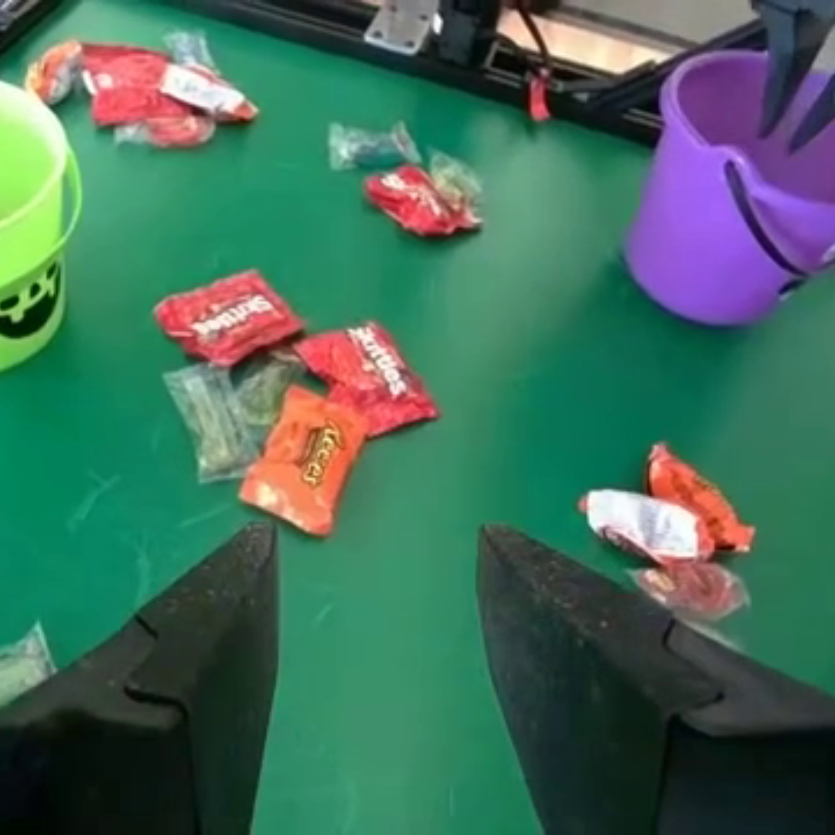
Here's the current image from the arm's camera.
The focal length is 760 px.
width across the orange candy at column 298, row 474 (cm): 5
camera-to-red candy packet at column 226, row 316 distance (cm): 48
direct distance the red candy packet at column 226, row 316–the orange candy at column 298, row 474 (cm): 13
